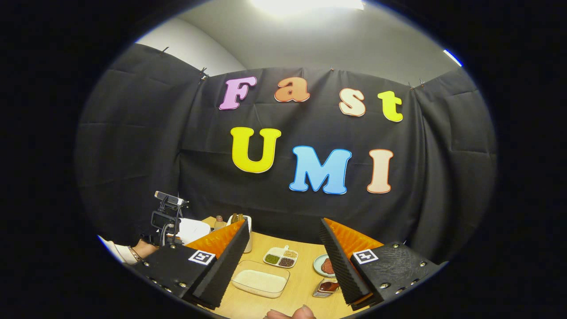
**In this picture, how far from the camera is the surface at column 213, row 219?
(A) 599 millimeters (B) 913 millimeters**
B

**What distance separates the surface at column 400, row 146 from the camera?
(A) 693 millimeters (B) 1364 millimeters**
A

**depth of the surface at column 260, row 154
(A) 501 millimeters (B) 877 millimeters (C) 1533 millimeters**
B

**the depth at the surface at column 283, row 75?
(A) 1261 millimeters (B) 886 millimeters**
B

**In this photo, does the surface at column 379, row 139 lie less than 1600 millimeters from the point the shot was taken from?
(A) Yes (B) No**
A

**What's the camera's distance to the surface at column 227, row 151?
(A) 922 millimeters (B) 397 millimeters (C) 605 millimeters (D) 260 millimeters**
A

